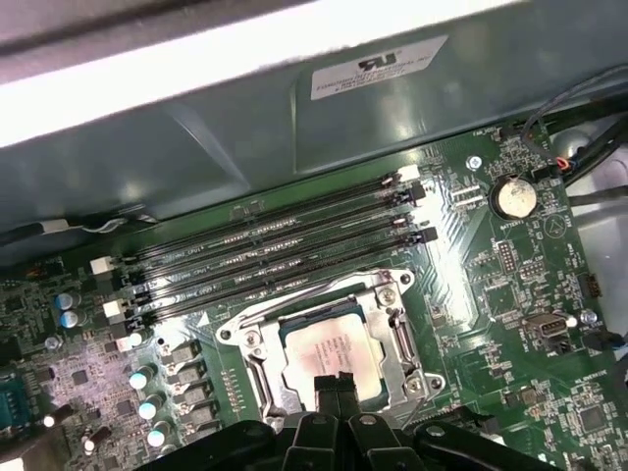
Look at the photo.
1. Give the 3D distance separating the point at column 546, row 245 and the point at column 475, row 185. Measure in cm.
4.9 centimetres
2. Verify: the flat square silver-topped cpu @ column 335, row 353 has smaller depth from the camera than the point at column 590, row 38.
no
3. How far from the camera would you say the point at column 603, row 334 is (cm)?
19.5 centimetres
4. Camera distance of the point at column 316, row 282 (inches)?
7.7 inches
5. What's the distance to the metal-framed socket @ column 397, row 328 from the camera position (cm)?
19.2 centimetres
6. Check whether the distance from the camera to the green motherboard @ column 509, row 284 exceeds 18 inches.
no
